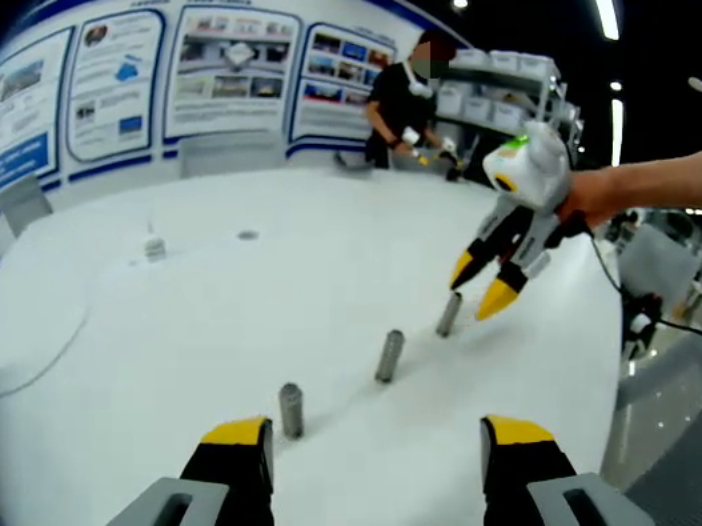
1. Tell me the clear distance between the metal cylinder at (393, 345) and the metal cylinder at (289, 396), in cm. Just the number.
8.5
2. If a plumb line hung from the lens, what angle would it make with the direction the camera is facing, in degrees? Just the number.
62
